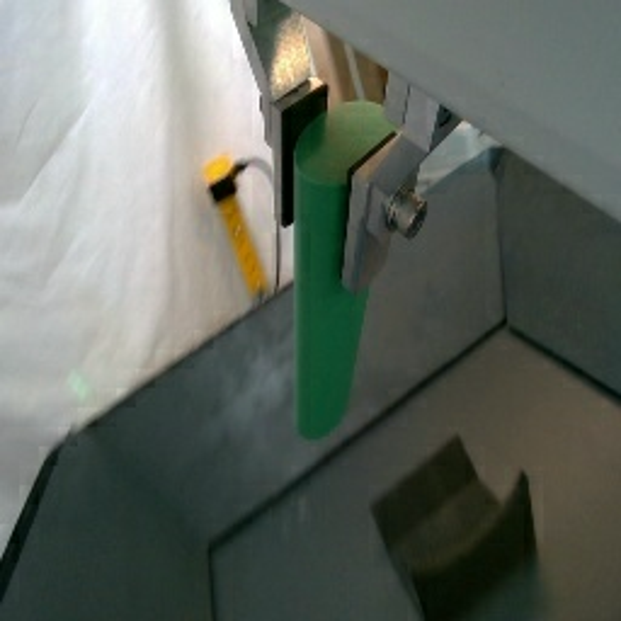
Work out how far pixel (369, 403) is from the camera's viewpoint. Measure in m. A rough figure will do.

approximately 0.55 m

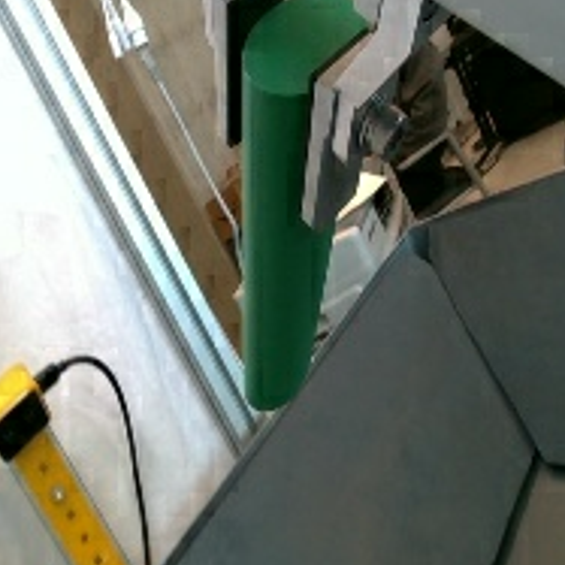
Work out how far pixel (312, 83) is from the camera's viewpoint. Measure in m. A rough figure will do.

approximately 0.12 m

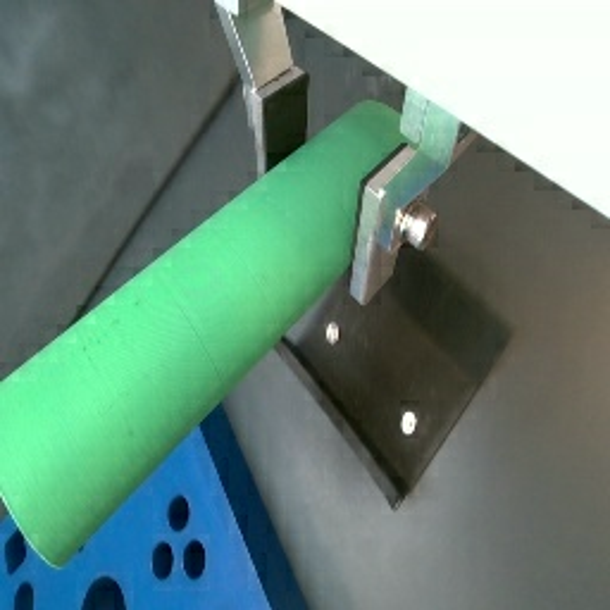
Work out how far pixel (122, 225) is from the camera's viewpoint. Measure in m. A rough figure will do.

approximately 0.40 m

